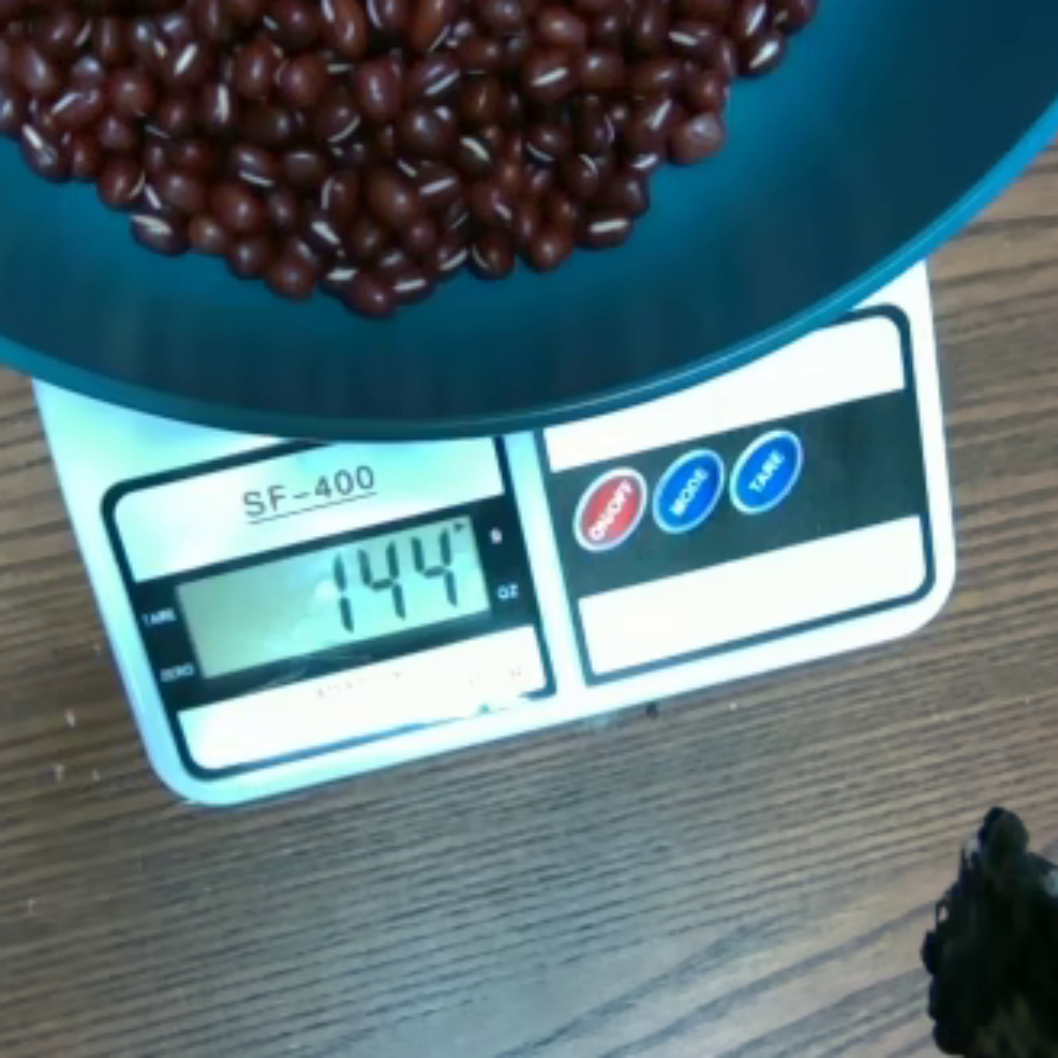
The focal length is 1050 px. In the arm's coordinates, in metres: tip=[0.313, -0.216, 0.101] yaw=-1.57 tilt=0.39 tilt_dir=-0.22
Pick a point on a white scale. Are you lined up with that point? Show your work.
White scale: pixel (387, 602)
Going straight down, the gripper lands at: (422, 673)
Gap right in the picture ≈ -0.007 m
Gap up in the picture ≈ 0.013 m
Picture right, in the arm's axes = (cos(yaw), sin(yaw)) = (cos(-1.57), sin(-1.57)) = (0.001, -1.000)
Picture up, in the arm's axes = (-sin(yaw), cos(yaw)) = (1.000, 0.001)
Move = gap right × picture right + gap up × picture up = -0.007 × (0.001, -1.000) + 0.013 × (1.000, 0.001) = (0.013, 0.007) m
Goal = tip + move = (0.313, -0.216) + (0.013, 0.007) = (0.326, -0.209) m
Distance to move = √(0.013² + 0.007²) = 0.015 m
Lined up (within 0.02 m)? 0.015 < 0.02, so yes
